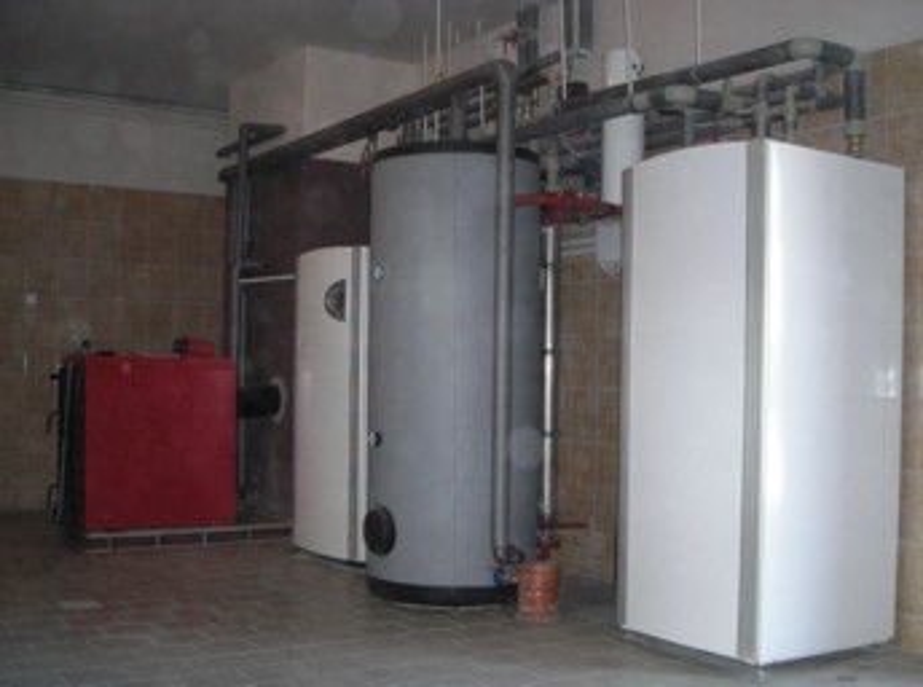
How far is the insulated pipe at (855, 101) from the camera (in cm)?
384.9
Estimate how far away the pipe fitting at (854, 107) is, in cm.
384.9
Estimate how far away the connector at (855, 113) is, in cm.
384.9
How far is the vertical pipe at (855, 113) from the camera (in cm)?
384.9
